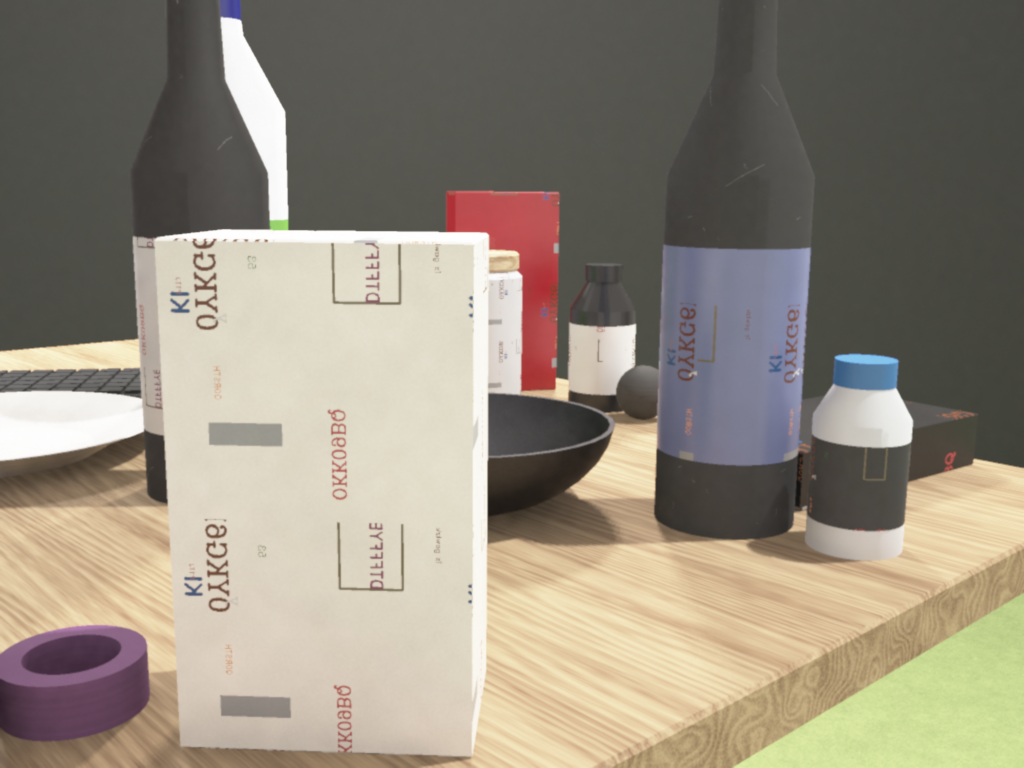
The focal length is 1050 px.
By my estimate, the ball at pixel [639, 392] is 80.7 cm from the camera.
The camera is separated from the bottle at pixel [600, 338] by 84.3 cm.
The distance separating the point at [47, 638] and the bottle at pixel [600, 338] is roughly 54.1 cm.
